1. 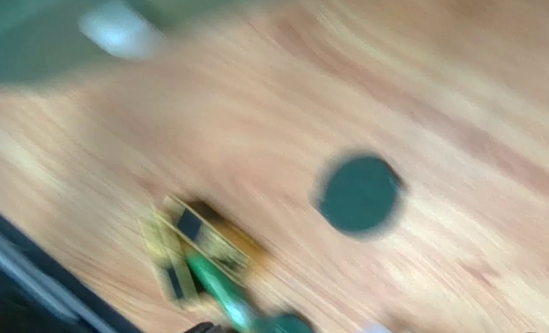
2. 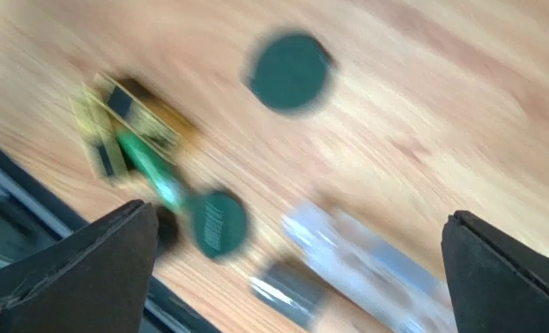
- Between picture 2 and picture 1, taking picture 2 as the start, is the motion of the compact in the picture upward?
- no
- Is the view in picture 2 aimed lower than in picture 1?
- yes
